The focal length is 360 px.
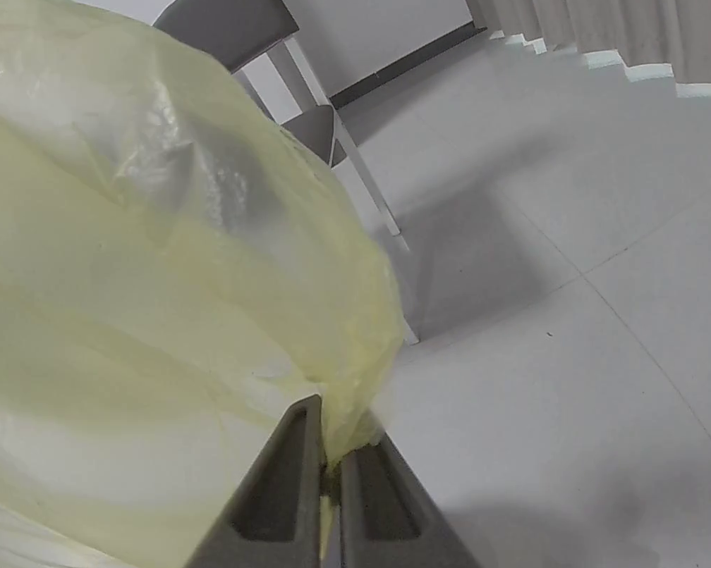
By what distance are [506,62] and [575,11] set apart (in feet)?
1.476

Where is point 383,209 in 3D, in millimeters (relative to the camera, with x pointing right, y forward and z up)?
(76, 969, 199)

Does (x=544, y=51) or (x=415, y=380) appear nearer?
(x=415, y=380)

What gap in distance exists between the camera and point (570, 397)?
1.813 ft

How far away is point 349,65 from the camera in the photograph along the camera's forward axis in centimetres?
188.4

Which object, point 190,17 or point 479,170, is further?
point 479,170

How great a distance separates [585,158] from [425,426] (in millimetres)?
776

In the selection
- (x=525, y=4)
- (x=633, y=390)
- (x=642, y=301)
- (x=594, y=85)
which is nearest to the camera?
(x=633, y=390)

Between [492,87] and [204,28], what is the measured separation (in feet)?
3.885

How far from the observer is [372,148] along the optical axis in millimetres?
1452

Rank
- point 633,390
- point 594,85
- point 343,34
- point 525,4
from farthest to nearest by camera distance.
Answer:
point 343,34, point 525,4, point 594,85, point 633,390

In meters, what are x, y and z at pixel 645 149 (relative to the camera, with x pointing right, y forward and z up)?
(0.751, 0.749, 0.303)

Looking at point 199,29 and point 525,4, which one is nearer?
point 199,29

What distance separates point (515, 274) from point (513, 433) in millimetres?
333

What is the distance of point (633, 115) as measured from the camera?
2.738 feet

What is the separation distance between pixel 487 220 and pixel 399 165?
0.491m

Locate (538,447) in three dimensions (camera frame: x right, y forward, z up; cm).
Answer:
(28.6, 53.3, -26.2)

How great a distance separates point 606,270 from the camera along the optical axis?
25.46 inches

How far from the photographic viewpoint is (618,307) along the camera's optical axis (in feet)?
1.940

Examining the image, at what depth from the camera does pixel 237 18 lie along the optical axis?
60.2 cm

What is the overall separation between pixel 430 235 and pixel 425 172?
0.312 metres

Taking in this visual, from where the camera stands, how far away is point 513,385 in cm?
61.7

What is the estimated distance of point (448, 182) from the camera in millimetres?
1065
